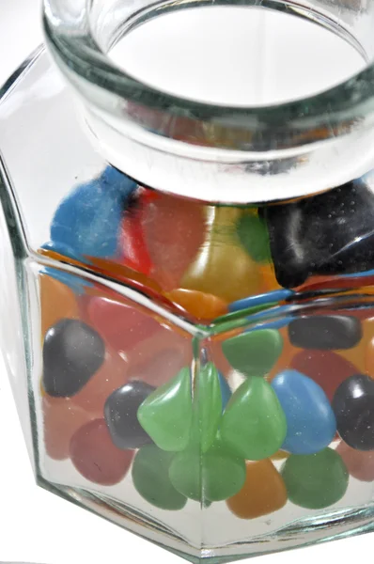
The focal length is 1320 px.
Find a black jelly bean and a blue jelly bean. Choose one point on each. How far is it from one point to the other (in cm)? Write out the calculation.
Black jelly bean: pixel (70, 357), depth: about 25.9 cm
Blue jelly bean: pixel (93, 215), depth: about 24.9 cm
Gap across the image: about 2.8 cm
Depth gap = 25.9 - 24.9 = 1.0 cm
Straight-line distance = sqrt(gap across the image^2 + depth gap^2) = sqrt(2.8^2 + 1.0^2) = 3.0 cm
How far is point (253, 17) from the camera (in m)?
0.30
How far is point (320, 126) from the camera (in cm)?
22.1
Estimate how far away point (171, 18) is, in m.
0.29
